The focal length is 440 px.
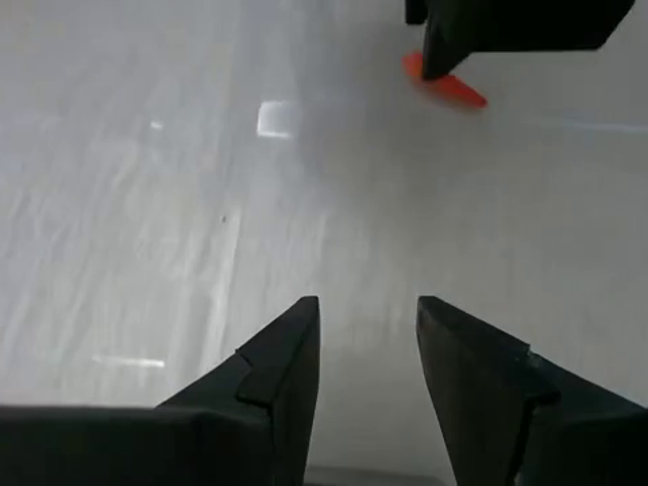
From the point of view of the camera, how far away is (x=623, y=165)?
10.37 inches

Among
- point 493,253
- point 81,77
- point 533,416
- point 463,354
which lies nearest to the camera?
point 533,416

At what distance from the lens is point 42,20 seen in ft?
0.92

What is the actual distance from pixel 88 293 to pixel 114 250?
26 mm

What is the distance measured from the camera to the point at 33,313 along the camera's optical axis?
0.23m

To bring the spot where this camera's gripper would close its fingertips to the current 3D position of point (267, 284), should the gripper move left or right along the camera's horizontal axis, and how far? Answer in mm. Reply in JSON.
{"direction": "left", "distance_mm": 42}

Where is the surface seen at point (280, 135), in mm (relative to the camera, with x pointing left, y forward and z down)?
(26, 263, -64)

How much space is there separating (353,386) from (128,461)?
0.20m

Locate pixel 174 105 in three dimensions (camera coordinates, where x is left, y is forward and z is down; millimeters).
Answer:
(91, 267, -83)

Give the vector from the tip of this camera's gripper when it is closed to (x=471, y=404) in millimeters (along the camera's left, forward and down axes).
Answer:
(-14, -34, 8)

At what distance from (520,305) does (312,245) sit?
11.9 cm

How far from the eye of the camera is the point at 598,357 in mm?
232

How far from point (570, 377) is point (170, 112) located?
0.849 ft

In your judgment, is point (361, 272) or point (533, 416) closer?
point (533, 416)

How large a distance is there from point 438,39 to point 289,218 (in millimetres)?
120

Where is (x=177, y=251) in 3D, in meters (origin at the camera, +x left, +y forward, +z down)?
(0.081, 0.242, 0.005)

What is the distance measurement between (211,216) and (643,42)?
0.31 meters

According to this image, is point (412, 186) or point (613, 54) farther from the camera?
point (613, 54)

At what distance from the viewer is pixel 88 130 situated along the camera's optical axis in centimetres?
26.1

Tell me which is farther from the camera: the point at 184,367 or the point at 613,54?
the point at 613,54

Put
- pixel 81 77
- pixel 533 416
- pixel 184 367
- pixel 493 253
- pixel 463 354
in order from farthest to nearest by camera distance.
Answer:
pixel 81 77
pixel 493 253
pixel 184 367
pixel 463 354
pixel 533 416

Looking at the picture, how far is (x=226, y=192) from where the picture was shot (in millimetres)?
252

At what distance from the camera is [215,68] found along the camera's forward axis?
0.28 meters

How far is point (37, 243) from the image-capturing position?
0.790ft

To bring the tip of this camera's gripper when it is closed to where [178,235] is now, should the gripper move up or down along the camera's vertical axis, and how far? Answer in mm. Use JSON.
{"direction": "up", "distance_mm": 24}

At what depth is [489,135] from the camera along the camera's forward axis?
26.7 cm

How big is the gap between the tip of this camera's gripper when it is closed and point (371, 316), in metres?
0.13
